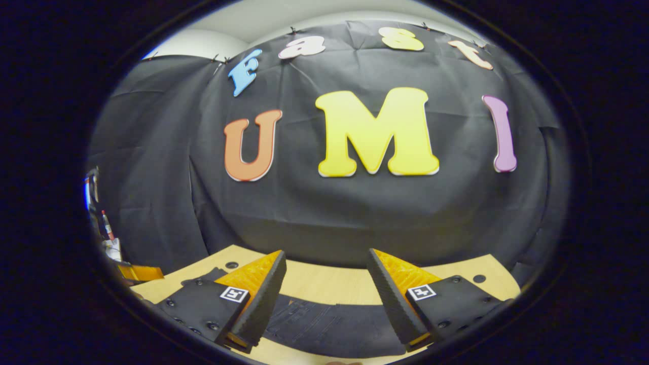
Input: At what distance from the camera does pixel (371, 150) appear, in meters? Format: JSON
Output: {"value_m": 0.440}
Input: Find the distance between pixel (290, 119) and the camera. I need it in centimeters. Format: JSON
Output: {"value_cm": 52.2}
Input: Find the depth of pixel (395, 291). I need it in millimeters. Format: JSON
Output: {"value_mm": 70}
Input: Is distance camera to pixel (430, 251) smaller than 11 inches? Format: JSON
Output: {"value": false}
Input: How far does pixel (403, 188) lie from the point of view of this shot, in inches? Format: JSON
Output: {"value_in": 16.6}
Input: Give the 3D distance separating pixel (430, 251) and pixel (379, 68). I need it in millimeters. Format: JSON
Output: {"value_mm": 735}
